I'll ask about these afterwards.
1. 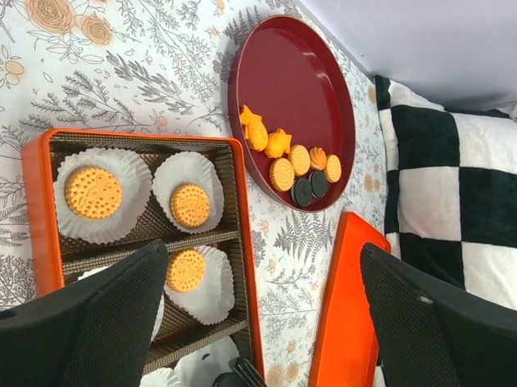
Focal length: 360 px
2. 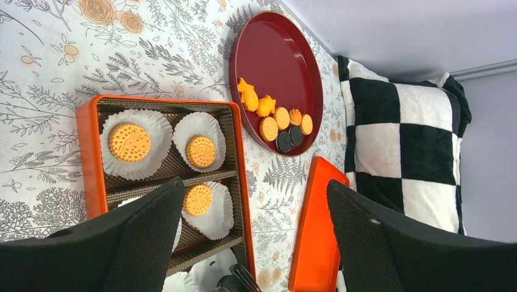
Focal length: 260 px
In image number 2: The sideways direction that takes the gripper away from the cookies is right.
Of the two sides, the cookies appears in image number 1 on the left.
